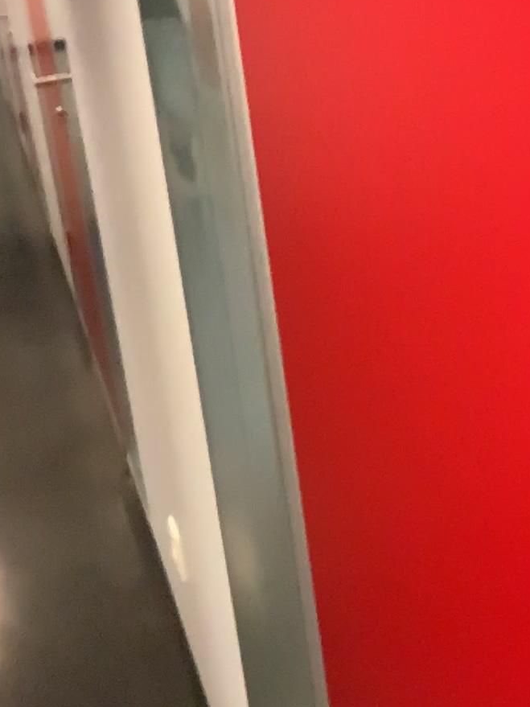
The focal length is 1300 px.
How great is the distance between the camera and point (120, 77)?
65.9 inches

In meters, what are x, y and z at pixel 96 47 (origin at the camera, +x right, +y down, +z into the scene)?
(-0.22, -0.40, 1.67)

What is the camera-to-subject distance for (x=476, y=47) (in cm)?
48

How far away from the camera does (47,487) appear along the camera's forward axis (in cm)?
349

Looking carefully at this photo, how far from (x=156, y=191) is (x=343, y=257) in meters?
1.09

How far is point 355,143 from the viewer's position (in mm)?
662

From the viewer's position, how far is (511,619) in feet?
1.89

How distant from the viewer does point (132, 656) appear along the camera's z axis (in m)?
2.61

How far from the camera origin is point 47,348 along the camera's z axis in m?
4.75

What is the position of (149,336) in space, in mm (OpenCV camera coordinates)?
(-189, -28, 2136)

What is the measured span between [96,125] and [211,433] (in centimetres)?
55

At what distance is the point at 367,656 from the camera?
895 millimetres

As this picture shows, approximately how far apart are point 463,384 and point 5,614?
95.7 inches

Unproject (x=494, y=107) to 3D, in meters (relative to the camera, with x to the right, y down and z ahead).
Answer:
(0.08, -0.09, 0.48)

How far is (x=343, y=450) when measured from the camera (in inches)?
33.1
